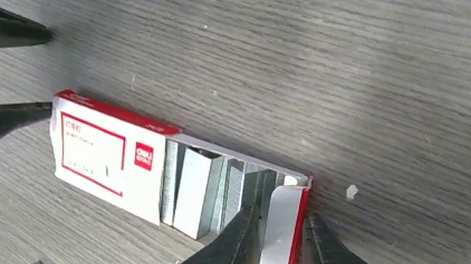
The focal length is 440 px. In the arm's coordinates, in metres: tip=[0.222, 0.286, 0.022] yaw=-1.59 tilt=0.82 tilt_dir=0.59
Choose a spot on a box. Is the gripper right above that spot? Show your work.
Box: pixel (185, 183)
Going straight down, the gripper lands at: (282, 217)
Offset right in the image: about -0.040 m
Offset up in the image: about 0.007 m
Image right, in the arm's axes = (cos(yaw), sin(yaw)) = (cos(-1.59), sin(-1.59)) = (-0.019, -1.000)
Image up, in the arm's axes = (-sin(yaw), cos(yaw)) = (1.000, -0.019)
Move = offset right * image right + offset up * image up = -0.040 * (-0.019, -1.000) + 0.007 * (1.000, -0.019) = (0.008, 0.040) m
New position = tip + move = (0.222, 0.286) + (0.008, 0.040) = (0.230, 0.326) m
Length of the move = sqrt(0.008^2 + 0.040^2) = 0.041 m
Lined up (within 0.02 m)? 0.041 >= 0.02, so no
